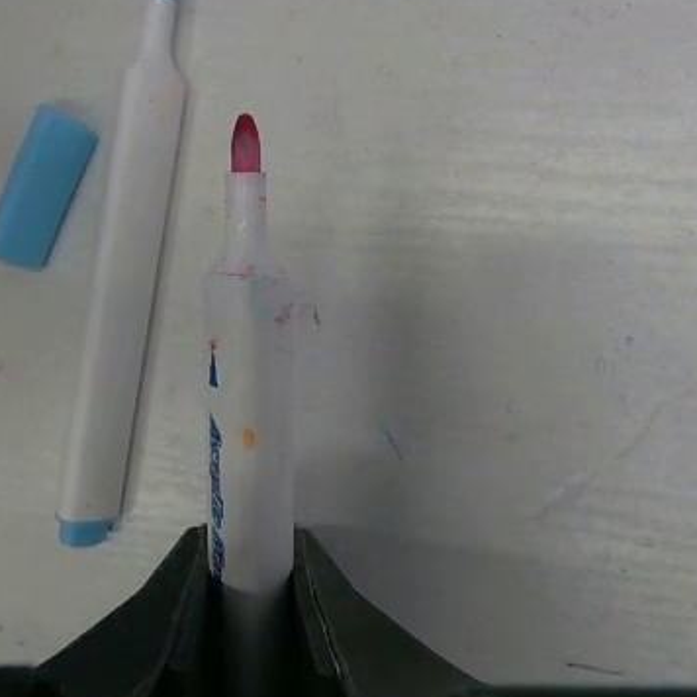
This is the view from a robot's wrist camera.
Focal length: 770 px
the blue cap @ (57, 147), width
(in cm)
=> 1.2 cm.
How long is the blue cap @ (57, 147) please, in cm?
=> 3.1 cm.
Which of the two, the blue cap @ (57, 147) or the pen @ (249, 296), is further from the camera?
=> The blue cap.
